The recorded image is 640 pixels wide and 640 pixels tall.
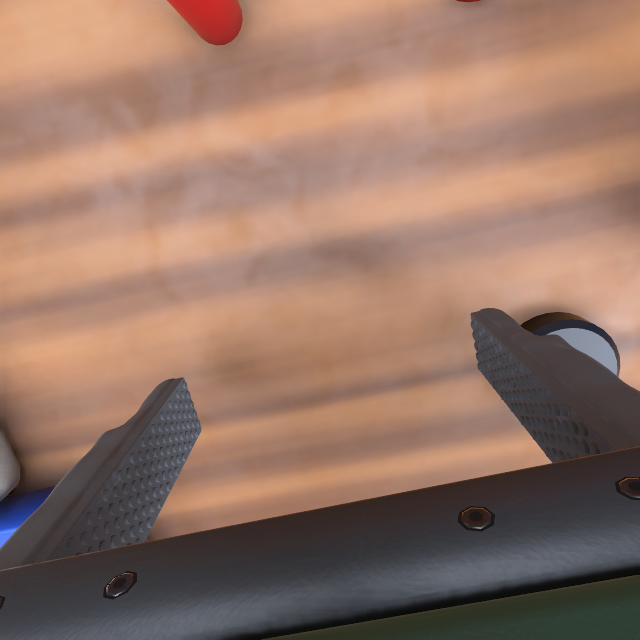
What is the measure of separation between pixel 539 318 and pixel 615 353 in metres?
0.034

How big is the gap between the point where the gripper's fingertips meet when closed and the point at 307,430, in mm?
64

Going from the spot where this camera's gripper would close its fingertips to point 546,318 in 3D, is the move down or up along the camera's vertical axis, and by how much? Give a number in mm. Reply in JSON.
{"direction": "up", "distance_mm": 21}

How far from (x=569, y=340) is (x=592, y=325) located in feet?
0.039

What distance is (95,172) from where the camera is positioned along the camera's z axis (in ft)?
0.673

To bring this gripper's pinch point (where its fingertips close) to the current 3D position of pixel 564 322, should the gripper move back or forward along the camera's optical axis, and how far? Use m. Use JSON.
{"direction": "forward", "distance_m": 0.022}

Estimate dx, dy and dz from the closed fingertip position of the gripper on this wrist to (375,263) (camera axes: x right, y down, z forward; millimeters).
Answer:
(21, -46, 29)

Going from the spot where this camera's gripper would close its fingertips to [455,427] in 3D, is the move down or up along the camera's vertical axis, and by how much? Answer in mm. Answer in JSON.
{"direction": "down", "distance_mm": 32}

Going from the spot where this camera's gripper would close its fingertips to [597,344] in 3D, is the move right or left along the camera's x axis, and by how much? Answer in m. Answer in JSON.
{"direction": "right", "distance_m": 0.116}

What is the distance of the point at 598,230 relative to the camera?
8.17 inches

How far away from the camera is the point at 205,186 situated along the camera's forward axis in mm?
206

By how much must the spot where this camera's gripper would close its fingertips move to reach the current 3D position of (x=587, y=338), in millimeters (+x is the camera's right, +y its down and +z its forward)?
(111, -13, 21)

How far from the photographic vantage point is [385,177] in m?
0.203

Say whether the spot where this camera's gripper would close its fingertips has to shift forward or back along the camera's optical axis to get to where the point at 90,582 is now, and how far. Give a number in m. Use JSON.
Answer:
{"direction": "back", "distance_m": 0.115}

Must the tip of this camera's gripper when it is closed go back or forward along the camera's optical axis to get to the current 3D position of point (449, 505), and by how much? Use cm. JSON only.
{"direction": "back", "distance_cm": 11.8}

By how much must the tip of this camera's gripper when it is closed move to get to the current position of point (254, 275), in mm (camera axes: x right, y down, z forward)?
(-34, -41, 32)

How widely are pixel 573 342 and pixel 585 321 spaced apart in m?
0.011

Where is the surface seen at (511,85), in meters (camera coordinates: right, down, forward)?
(0.077, -0.094, 0.192)

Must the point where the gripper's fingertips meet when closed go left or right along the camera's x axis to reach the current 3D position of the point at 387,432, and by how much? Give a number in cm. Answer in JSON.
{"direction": "right", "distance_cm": 3.0}

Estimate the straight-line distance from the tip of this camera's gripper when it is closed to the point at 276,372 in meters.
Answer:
0.052
